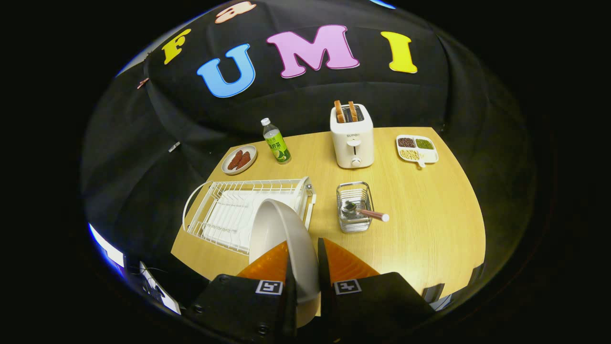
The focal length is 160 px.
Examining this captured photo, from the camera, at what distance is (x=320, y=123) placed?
710 mm

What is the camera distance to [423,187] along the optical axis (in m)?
0.37

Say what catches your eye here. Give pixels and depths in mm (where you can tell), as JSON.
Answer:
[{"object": "divided snack tray", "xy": [416, 149], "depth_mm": 449}, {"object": "white toaster", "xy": [352, 136], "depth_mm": 387}, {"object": "white wire dish rack", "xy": [229, 210]}, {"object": "small wire basket", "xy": [354, 206]}, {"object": "counter", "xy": [429, 215], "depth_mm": 305}, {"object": "white plate", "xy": [281, 239]}]

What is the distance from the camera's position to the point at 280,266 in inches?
3.50

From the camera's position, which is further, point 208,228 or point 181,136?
point 181,136

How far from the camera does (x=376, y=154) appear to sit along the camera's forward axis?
0.52 m

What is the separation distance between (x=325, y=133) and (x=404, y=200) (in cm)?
49.1

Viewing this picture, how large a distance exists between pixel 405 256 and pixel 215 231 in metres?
0.56

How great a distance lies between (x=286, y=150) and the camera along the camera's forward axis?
0.56m

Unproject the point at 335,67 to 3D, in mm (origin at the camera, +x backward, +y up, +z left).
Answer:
(-477, 521, -106)

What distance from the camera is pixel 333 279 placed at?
2.90 inches

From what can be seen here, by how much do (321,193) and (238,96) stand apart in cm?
63.6

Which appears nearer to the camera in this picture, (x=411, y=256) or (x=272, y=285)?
(x=272, y=285)

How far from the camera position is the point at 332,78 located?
520 mm

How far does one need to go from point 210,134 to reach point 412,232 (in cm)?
108.6

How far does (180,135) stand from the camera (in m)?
0.74

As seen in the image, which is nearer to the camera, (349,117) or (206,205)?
(349,117)

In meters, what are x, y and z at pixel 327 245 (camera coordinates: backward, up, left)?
(-0.122, -0.065, -0.016)
